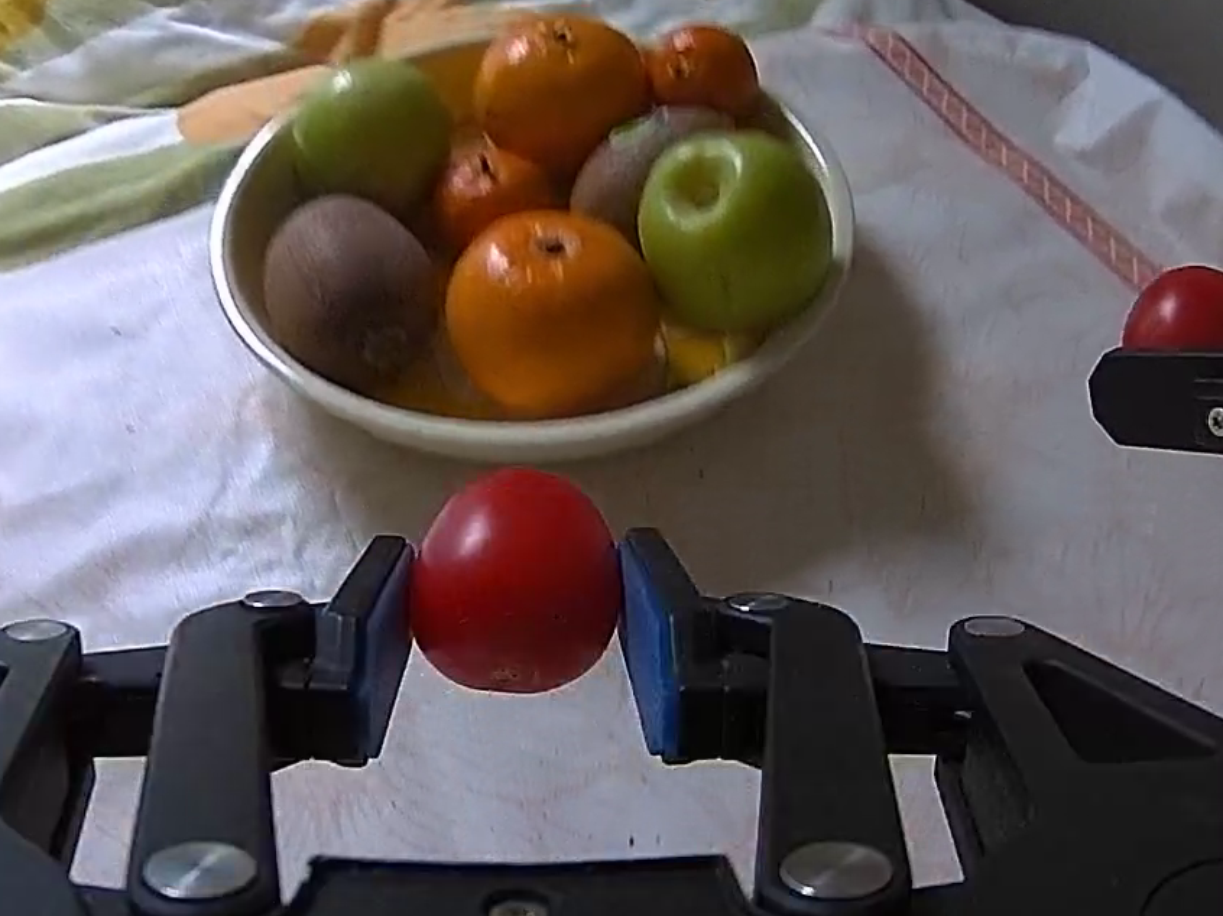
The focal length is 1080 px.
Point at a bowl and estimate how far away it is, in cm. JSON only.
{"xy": [258, 197], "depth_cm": 34.7}
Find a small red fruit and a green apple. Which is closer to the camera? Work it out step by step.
Small red fruit: pixel (515, 594), depth ≈ 13.3 cm
Green apple: pixel (732, 210), depth ≈ 27.1 cm
Depths: 13.3 < 27.1
Closer to the camera: small red fruit
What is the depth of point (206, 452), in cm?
30.9
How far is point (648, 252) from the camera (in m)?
0.287
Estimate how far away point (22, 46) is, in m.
0.803
